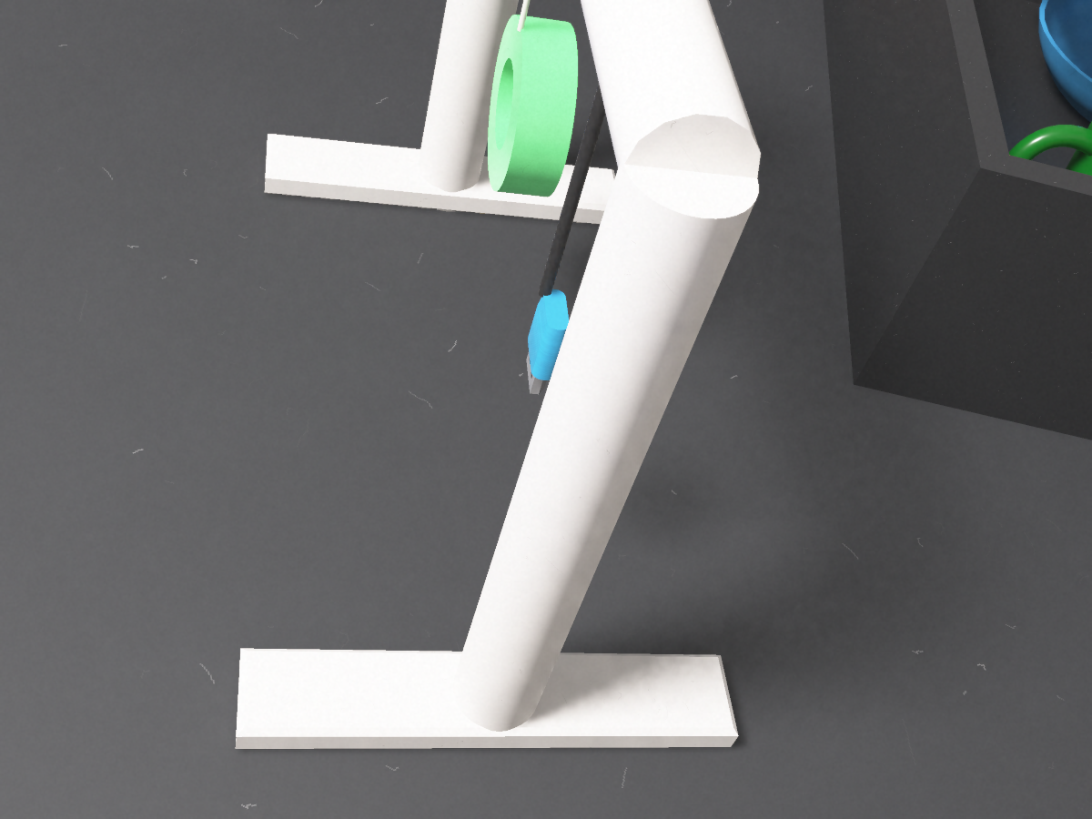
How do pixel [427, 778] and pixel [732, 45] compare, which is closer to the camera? Pixel [427, 778] is closer.
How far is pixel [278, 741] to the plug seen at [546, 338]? Looks like 14.7 cm.
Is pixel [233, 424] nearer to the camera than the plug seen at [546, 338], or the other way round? I'd say the plug seen at [546, 338].
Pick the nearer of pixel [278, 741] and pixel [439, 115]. The closer one is pixel [278, 741].
